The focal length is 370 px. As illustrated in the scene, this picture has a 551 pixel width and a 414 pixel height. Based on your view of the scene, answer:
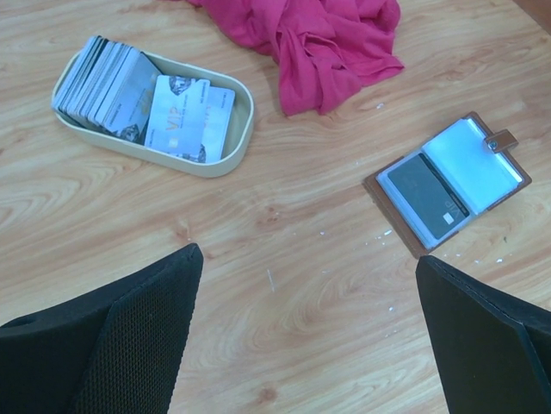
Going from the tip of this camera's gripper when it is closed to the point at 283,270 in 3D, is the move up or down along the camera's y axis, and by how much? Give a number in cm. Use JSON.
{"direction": "down", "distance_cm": 4.3}

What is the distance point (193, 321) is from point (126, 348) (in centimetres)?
28.0

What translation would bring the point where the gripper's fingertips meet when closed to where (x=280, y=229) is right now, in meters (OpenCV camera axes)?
(-0.008, 0.004, 0.237)

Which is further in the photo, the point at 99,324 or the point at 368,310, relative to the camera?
the point at 368,310

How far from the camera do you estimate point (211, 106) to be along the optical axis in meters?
0.390

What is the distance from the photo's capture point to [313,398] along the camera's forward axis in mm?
340

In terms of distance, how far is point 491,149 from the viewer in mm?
384

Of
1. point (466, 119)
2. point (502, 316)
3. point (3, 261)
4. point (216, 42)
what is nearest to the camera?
point (502, 316)

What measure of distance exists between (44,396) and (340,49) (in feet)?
1.454

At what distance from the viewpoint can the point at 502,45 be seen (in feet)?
1.505

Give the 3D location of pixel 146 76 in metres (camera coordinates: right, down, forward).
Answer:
(-0.129, -0.132, 0.389)

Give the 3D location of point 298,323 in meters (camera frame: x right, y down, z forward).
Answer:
(0.023, 0.113, 0.359)

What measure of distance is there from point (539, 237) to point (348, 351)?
0.249 meters

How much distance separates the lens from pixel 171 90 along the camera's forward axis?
39.2cm

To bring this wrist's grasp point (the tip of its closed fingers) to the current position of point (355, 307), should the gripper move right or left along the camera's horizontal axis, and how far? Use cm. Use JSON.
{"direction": "right", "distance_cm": 6.6}

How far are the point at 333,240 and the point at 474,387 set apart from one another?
29.3 centimetres

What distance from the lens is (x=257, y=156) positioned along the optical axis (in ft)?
1.341

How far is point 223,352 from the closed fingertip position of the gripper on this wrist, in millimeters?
242

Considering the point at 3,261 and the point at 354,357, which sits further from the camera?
the point at 3,261

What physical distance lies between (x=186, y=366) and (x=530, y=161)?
0.437 meters

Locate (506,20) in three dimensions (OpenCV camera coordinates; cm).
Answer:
(31.1, -25.1, 47.1)

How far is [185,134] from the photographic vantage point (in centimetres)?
38.1

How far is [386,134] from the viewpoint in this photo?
0.419 m

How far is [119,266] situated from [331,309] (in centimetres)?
21.1

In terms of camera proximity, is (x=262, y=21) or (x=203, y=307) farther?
(x=262, y=21)

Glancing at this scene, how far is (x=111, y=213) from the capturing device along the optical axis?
0.389m

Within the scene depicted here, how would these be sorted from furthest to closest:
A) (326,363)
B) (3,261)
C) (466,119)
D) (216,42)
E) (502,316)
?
(216,42) → (466,119) → (3,261) → (326,363) → (502,316)
